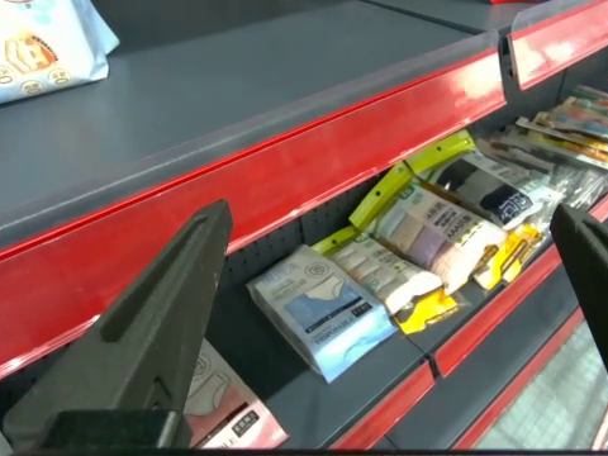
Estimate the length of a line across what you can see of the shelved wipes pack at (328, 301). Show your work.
Physical size ≈ 12.8 cm
Edges: (286, 337), (354, 280)
Apparent size = sqrt((354 - 286)^2 + (337 - 280)^2) = 89 px
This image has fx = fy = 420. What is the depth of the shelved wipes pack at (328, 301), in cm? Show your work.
Depth = focal length * physical size / apparent size = 420 * 12.8 / 89 = 60.4 cm
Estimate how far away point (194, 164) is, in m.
0.179
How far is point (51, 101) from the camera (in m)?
0.225
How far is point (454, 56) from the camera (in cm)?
26.1
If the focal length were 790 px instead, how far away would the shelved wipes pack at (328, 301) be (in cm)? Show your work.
Depth = focal length * physical size / apparent size = 790 * 12.8 / 89 = 113.6 cm
